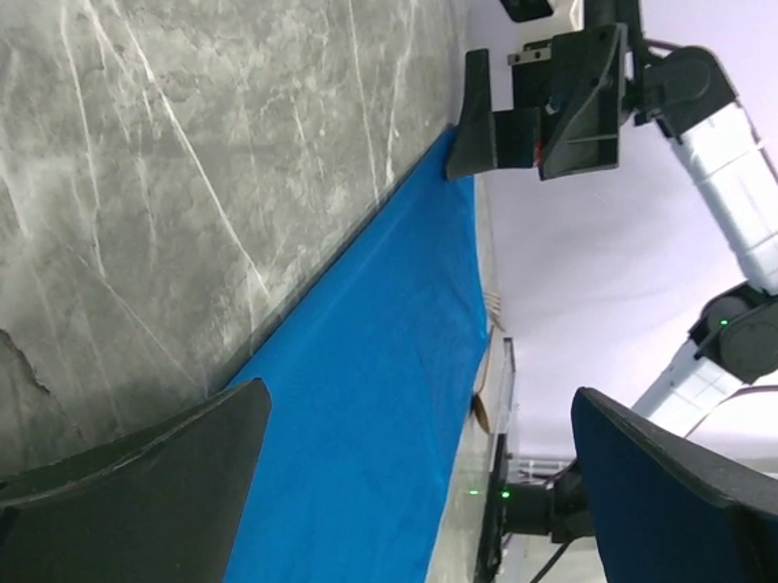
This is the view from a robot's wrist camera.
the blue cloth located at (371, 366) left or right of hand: left
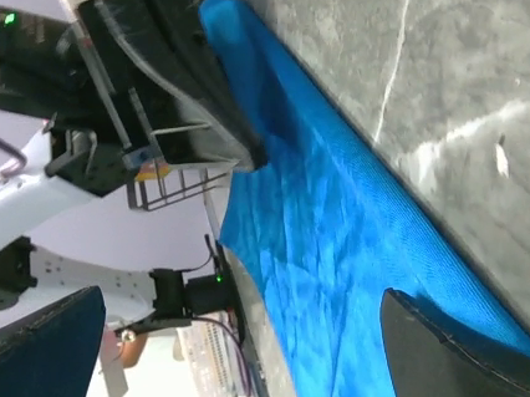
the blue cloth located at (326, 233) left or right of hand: right
